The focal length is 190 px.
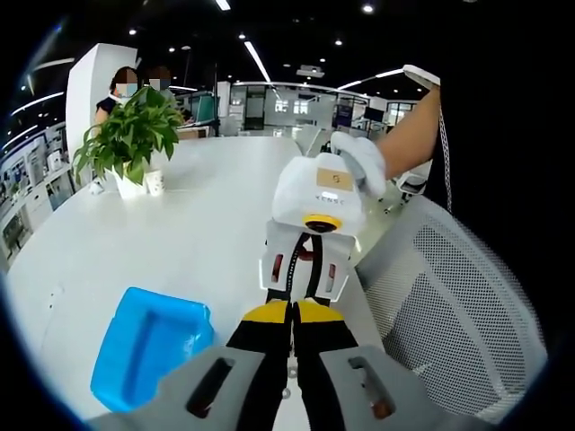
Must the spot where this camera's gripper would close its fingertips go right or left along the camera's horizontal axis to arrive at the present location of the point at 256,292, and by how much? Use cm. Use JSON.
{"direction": "left", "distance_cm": 5.3}

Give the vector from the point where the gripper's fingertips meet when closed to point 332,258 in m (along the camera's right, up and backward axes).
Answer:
(0.036, 0.019, -0.056)

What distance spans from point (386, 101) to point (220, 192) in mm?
6743

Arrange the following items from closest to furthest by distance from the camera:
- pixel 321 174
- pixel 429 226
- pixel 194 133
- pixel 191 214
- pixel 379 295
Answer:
pixel 321 174 < pixel 429 226 < pixel 379 295 < pixel 191 214 < pixel 194 133

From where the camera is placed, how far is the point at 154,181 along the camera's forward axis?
45.9cm

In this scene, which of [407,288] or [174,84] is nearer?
[407,288]

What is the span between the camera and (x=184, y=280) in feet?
0.819

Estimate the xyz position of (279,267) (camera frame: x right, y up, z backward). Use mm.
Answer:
(-10, -48, -171)

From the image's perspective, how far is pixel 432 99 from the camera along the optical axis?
20.1 cm

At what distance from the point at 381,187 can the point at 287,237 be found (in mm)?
94

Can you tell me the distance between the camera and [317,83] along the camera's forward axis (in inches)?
193.28

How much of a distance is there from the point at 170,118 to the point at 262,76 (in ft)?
19.101

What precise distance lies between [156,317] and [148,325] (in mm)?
19

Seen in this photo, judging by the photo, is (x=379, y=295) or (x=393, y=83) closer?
(x=379, y=295)

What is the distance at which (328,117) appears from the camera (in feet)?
17.366

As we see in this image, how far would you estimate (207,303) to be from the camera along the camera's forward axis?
22.3 cm

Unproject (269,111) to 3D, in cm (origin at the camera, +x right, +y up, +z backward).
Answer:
(-65.1, 324.8, -525.5)

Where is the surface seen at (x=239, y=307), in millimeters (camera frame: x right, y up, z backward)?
(-69, -124, -228)

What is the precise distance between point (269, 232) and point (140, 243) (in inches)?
12.60

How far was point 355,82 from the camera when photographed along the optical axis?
438.6cm

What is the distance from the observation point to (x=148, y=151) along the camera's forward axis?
408 millimetres

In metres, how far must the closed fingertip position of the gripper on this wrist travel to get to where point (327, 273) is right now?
0.061

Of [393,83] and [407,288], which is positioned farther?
[393,83]

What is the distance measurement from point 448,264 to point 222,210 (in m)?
0.463

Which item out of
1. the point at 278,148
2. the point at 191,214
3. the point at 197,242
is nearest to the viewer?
the point at 197,242

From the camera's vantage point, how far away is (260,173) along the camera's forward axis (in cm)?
68.4

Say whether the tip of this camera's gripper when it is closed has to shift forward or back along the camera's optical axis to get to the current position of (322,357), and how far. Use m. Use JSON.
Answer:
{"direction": "back", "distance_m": 0.065}
